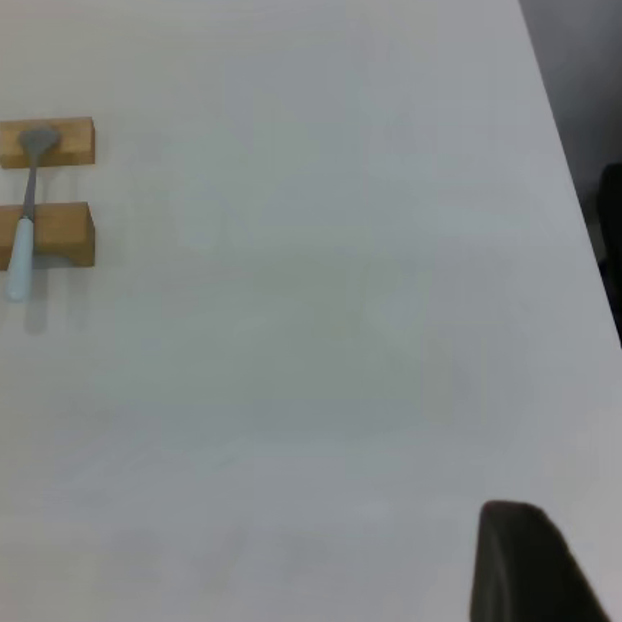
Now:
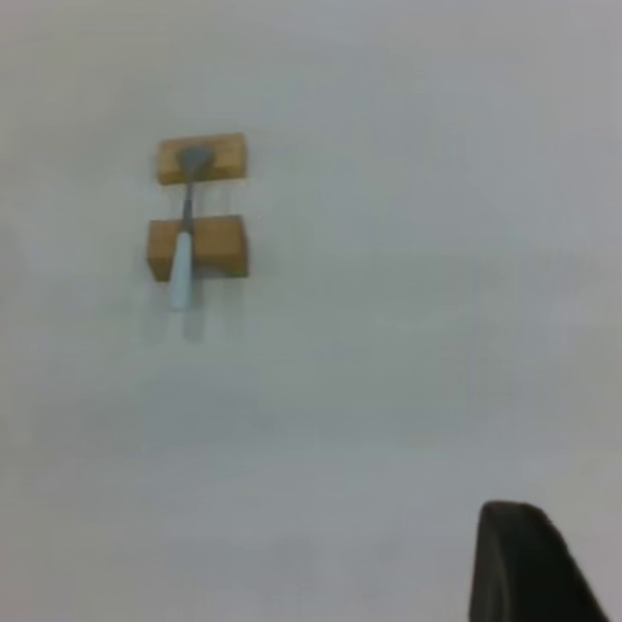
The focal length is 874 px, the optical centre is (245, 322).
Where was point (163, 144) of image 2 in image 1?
[4, 126]
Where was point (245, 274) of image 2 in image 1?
[92, 263]
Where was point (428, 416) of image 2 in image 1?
[275, 409]
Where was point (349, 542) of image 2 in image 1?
[193, 538]
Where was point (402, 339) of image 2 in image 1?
[251, 331]
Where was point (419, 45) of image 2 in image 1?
[272, 38]
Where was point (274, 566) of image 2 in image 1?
[115, 566]
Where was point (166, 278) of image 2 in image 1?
[4, 267]
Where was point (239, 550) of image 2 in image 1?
[79, 551]
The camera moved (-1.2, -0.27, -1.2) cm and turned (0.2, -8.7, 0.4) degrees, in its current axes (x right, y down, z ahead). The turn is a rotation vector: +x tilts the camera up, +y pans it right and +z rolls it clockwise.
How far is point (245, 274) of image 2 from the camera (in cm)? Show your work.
In image 1: (92, 263)
Lens distortion: small
Corrected for the turn = (92, 263) rotated by (-0.2, 8.7, -0.4) degrees = (226, 268)
Disparity in x = 226 - 245 = -19 px
Pixels from centre = 226 - 245 = -19 px
Depth = (focal length * move right - pixels from centre * move ahead) / disparity = (874 * (-1.2) - (-19) * (-1.2)) / (-19) = (-1048.8 - 22.8) / (-19) = -1071.6 / (-19) = 56.4 cm
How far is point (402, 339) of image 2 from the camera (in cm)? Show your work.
In image 1: (251, 331)
Lens distortion: small
Corrected for the turn = (251, 331) rotated by (-0.2, 8.7, -0.4) degrees = (385, 334)
Disparity in x = 385 - 402 = -17 px
Pixels from centre = 385 - 245 = 140 px
Depth = (focal length * move right - pixels from centre * move ahead) / disparity = (874 * (-1.2) - 140 * (-1.2)) / (-17) = (-1048.8 - (-168)) / (-17) = -880.8 / (-17) = 51.8 cm
